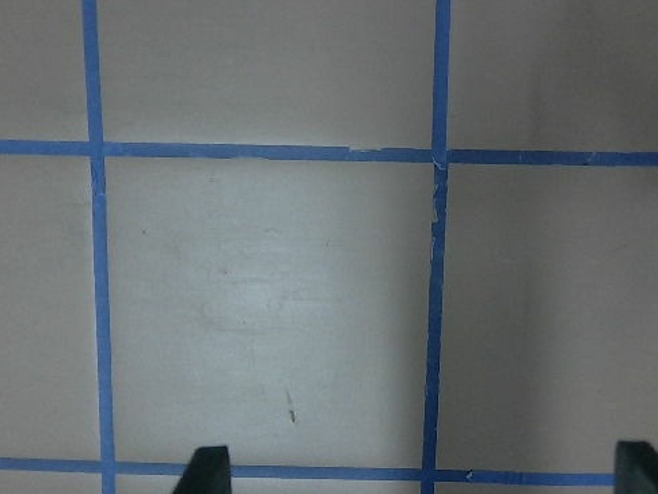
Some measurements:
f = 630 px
Q1. Find the depth of point column 502, row 155. Answer in mm.
A1. Roughly 430 millimetres

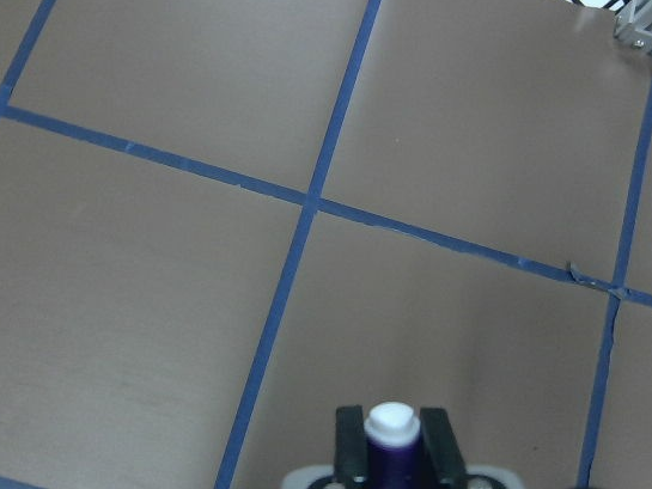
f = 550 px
Q2. Find the depth of point column 266, row 111. Answer in mm.
A2. Roughly 431 millimetres

